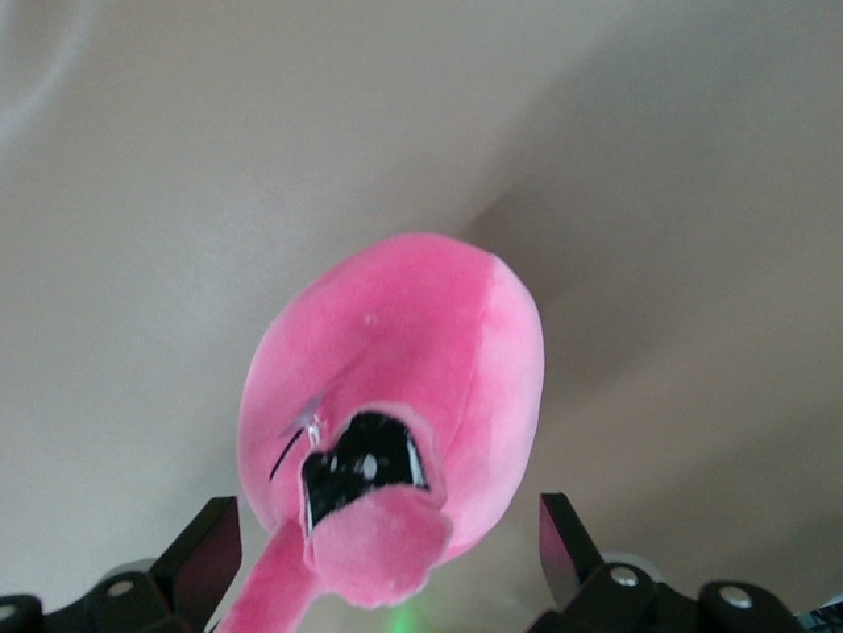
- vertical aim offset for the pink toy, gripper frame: 0.6 inches up.
